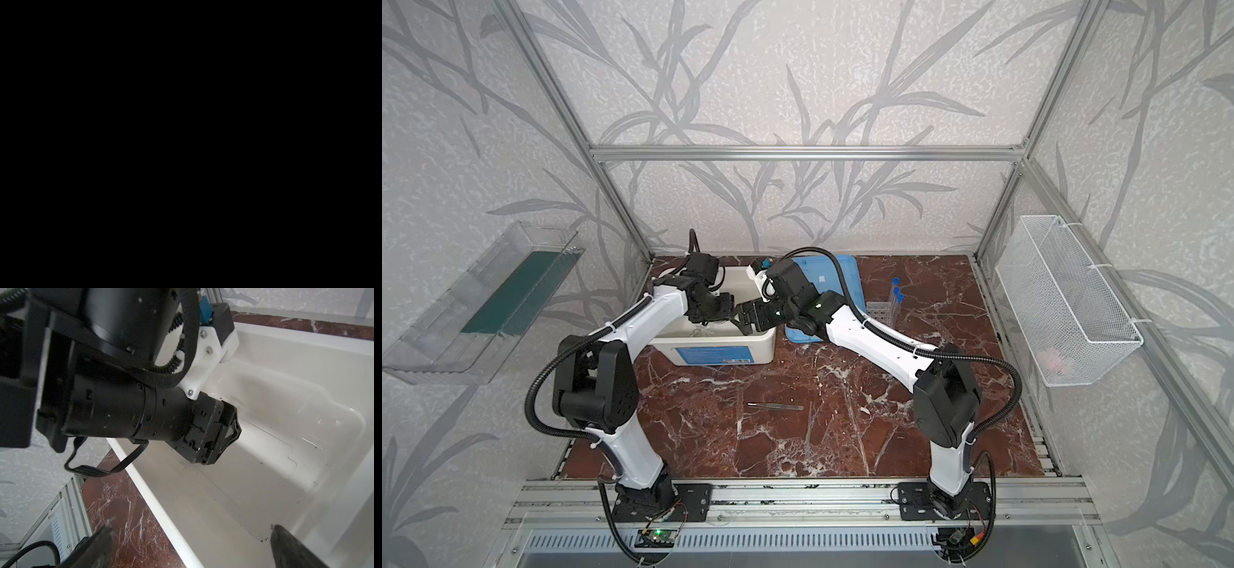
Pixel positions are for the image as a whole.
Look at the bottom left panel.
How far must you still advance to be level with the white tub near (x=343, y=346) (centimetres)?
10.3 centimetres

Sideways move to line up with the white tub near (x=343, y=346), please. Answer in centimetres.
Right: 13.9 centimetres

